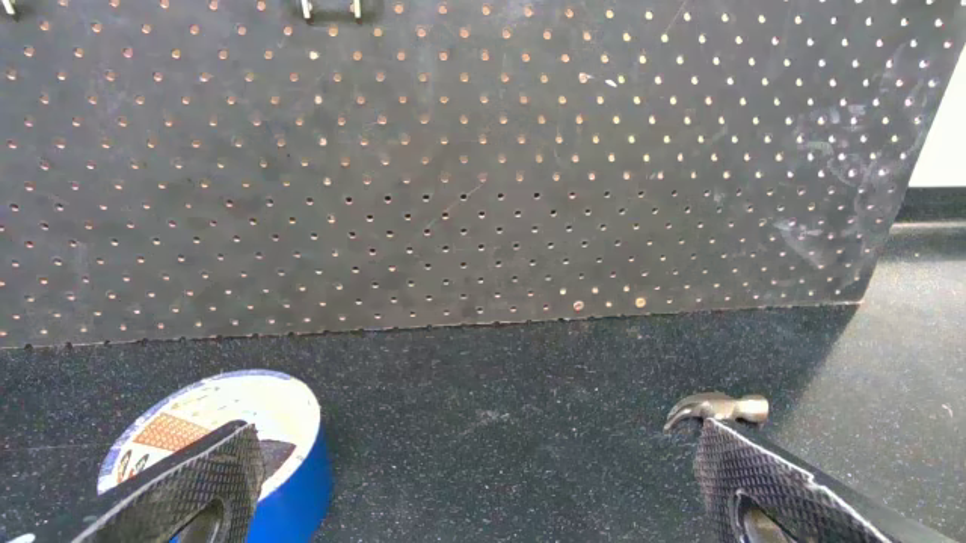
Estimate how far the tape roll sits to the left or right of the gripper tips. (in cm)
Left 12.2 cm.
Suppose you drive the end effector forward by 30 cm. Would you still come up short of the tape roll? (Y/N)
N.
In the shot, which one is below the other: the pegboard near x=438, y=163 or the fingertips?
The fingertips.
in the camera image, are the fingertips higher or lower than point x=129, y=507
Higher.
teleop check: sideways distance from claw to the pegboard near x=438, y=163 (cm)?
Left 3.3 cm.
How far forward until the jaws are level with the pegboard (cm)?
25.2 cm.
